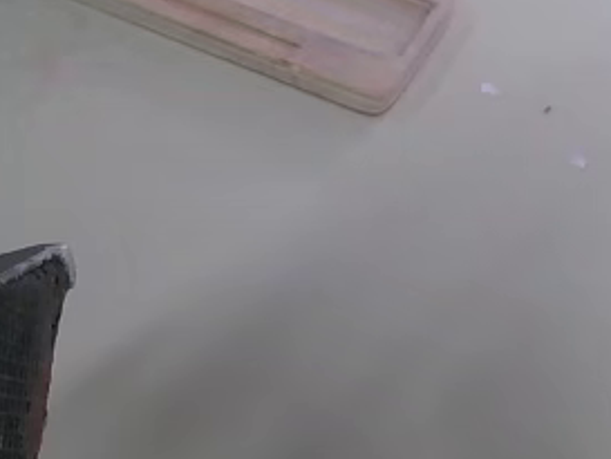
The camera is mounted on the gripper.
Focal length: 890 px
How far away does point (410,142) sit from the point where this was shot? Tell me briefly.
23.7cm.
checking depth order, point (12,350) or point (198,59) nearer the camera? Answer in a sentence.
It looks like point (12,350) is nearer.
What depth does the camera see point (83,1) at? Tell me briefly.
27.1cm from the camera.
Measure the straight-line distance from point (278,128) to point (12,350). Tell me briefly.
Around 16.2cm.
